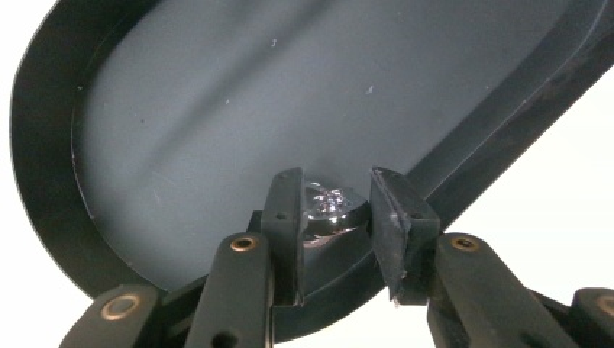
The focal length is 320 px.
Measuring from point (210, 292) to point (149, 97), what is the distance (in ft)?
0.358

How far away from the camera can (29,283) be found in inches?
5.26

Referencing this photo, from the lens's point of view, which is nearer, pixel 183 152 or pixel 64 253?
pixel 64 253

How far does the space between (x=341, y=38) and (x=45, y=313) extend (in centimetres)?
17.8

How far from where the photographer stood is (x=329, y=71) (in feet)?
0.474

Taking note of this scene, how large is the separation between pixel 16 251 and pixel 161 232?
2.35 inches

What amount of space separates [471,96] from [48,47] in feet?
0.577

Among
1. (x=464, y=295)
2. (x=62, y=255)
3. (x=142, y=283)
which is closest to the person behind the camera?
(x=464, y=295)

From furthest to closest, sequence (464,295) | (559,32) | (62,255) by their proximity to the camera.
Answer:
(559,32), (62,255), (464,295)

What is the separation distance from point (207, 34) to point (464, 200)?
5.16 inches

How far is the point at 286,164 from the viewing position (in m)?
0.144

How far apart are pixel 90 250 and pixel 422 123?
0.153 metres

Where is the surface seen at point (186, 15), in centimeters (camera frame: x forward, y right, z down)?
(13.7, -5.3, -7.0)

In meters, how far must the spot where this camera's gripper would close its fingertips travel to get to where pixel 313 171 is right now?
0.033

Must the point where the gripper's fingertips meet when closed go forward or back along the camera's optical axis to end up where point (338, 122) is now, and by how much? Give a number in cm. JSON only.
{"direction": "forward", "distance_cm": 3.2}

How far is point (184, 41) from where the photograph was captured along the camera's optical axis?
0.450ft

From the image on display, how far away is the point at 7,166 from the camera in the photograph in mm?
132

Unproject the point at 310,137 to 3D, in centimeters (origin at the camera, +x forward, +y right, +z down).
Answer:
(14.4, 0.2, -1.7)

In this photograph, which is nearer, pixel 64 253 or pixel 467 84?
pixel 64 253

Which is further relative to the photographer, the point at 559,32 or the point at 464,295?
the point at 559,32

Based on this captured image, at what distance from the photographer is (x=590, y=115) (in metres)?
0.159

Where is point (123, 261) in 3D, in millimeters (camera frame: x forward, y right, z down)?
(137, -80, 38)

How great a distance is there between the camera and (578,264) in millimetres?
160

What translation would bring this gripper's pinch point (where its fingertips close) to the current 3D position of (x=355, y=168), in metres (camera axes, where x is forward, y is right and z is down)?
(0.033, 0.013, -0.010)

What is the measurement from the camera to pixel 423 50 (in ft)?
0.489

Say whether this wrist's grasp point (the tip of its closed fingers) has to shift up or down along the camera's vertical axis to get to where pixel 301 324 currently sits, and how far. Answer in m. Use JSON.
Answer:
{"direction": "down", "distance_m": 0.052}

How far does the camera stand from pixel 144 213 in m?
0.138
